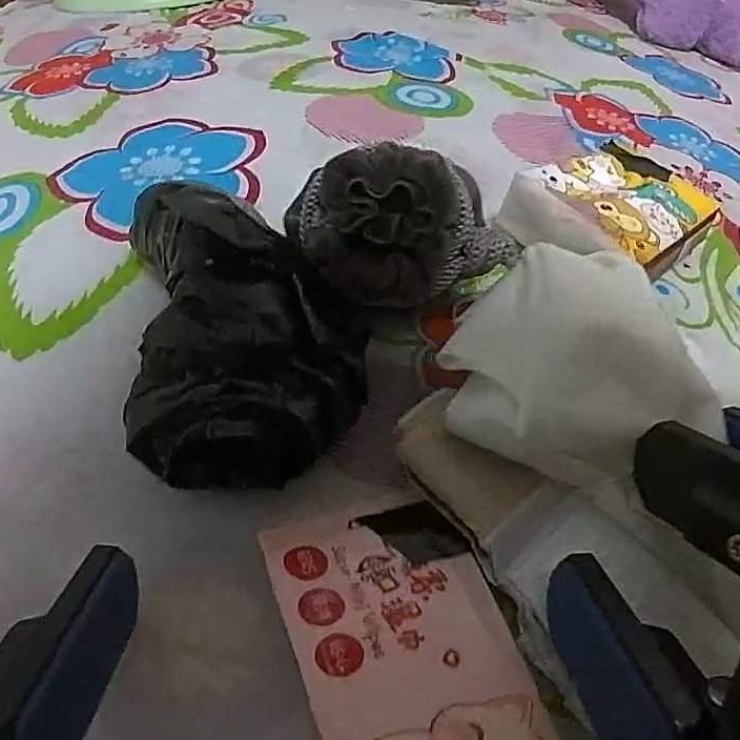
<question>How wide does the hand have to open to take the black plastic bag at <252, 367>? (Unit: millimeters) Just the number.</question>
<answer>49</answer>
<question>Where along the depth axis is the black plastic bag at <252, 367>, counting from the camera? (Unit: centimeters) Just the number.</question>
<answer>13</answer>
